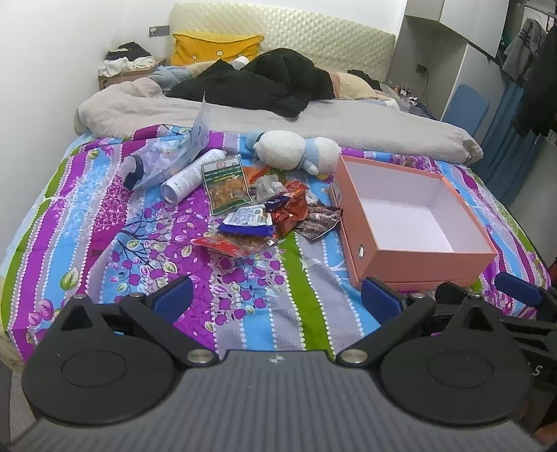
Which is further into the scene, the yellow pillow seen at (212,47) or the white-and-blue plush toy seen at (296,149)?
the yellow pillow
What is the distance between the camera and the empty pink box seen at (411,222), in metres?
0.640 metres
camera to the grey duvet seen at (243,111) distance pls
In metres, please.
0.870 metres
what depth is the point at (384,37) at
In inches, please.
65.2 inches
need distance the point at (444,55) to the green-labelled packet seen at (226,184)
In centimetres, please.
226.3 centimetres
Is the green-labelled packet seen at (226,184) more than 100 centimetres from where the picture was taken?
no
